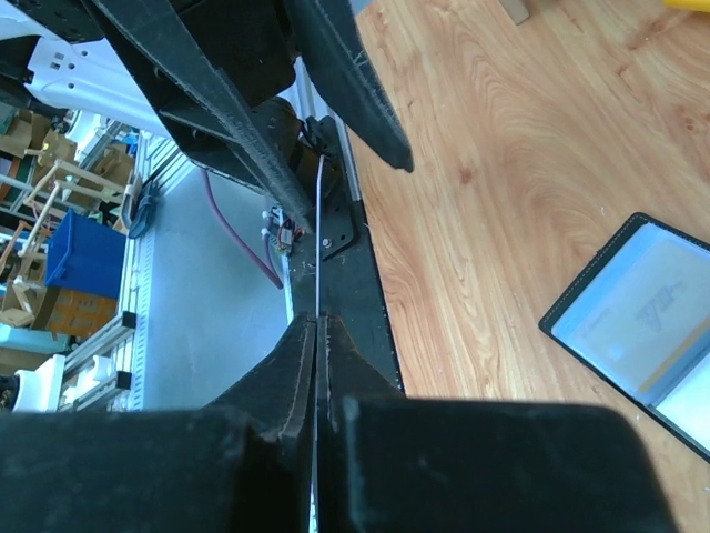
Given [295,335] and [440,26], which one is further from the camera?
[440,26]

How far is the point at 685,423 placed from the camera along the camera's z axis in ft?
0.93

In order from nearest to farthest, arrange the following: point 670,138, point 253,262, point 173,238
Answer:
point 670,138 < point 253,262 < point 173,238

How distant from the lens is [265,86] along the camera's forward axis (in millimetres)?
202

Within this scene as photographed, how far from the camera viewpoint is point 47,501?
2.9 cm

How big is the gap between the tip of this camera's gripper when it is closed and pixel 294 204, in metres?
0.04

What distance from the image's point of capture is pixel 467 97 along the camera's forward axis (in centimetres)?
47.8

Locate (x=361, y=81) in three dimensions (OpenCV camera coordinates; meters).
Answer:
(0.002, -0.061, 0.158)

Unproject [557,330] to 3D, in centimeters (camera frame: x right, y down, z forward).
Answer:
(14.1, 4.5, 34.6)

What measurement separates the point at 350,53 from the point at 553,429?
0.481ft

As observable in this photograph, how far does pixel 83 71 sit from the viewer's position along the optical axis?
1.402 ft

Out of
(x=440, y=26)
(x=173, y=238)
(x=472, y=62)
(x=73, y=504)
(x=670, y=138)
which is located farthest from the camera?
(x=173, y=238)

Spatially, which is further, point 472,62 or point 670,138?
point 472,62

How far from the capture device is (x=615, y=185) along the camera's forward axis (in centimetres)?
35.9

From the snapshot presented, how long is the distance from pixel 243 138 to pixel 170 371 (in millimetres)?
626

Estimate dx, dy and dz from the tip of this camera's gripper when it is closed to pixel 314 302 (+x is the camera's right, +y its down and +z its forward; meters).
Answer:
(-0.027, 0.022, 0.375)

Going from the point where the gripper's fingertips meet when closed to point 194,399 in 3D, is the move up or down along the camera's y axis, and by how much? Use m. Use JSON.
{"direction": "down", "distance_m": 0.161}

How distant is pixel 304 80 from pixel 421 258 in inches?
14.01

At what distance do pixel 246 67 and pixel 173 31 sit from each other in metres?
0.05

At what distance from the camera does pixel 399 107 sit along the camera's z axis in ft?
1.77

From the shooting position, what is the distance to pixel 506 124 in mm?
439

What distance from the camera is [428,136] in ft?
1.63

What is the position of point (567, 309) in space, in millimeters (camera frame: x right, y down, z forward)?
(149, 30, 347)

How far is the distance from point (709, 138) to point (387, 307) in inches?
10.70

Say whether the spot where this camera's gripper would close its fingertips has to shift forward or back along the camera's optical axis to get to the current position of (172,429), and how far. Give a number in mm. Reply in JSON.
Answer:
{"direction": "back", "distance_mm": 116}

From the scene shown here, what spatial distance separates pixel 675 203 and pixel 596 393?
13.6 centimetres

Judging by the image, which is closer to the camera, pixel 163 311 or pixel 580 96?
pixel 580 96
